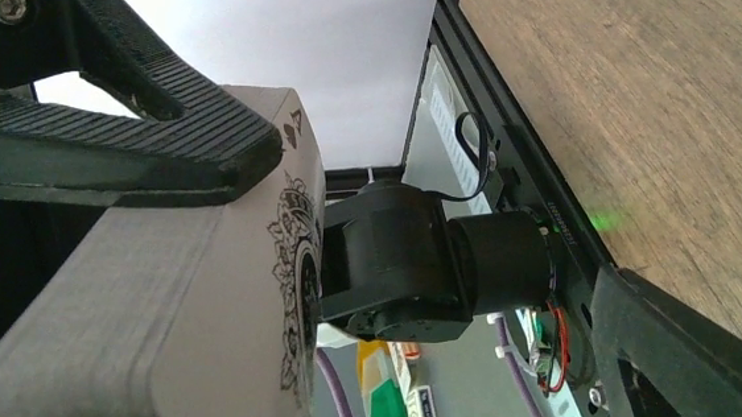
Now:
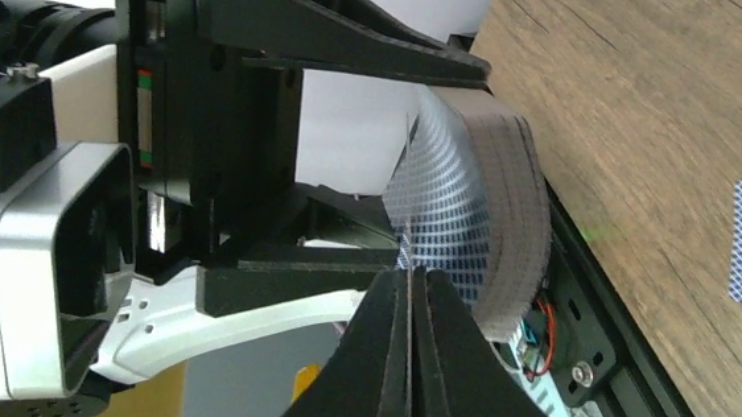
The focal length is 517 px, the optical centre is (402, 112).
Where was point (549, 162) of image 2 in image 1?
[550, 133]
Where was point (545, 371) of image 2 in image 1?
[562, 383]
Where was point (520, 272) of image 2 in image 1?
moved
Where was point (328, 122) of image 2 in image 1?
[322, 97]
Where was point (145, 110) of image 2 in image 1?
out of view
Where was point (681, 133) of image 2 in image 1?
[703, 97]
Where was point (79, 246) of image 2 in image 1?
out of view
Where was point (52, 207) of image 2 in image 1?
out of view
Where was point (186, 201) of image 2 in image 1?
out of view
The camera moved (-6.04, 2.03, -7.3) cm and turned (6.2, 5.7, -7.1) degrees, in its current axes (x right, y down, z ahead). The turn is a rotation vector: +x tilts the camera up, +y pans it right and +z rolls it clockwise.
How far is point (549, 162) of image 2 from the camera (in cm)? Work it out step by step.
In image 1: (550, 133)
Lens distortion: small
With the camera's turn undone = (550, 133) rotated by (-6.2, -5.7, 7.1) degrees = (490, 203)
Parallax in x = 490 - 549 = -59 px
Pixels from centre = 490 - 402 = 88 px
Depth = (focal length · move right - pixels from centre · move ahead) / parallax = (517 · (-6.04) - 88 · (-7.3)) / (-59) = (-3122.68 - (-642.4)) / (-59) = -2480.28 / (-59) = 42.0 cm
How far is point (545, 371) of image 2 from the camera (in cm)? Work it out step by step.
In image 1: (562, 383)
Lens distortion: small
With the camera's turn undone = (562, 383) rotated by (-6.2, -5.7, 7.1) degrees = (477, 467)
Parallax in y = 467 - 371 = 96 px
Pixels from centre = 467 - 112 = 355 px
Depth = (focal length · move down - pixels from centre · move ahead) / parallax = (517 · 2.03 - 355 · (-7.3)) / 96 = (1049.51 - (-2591.5)) / 96 = 3641.01 / 96 = 37.9 cm
